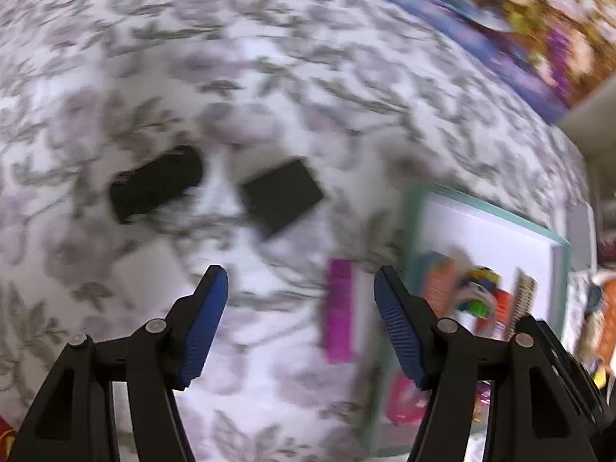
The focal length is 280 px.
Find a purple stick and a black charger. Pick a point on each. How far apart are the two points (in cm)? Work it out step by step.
Purple stick: at (340, 310), depth ≈ 18.9 cm
Black charger: at (282, 199), depth ≈ 18.1 cm
Offset in the image plane ≈ 8.8 cm
Depth offset = 18.9 − 18.1 = 0.8 cm
Distance = √(offset in the image plane² + depth offset²) = √(8.8² + 0.8²) = 8.8 cm
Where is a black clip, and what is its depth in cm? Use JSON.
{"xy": [157, 181], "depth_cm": 16.9}
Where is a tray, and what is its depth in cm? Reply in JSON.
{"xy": [413, 250], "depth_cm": 19.3}
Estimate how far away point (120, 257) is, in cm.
17.1
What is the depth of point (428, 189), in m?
0.213
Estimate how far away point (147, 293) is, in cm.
17.0
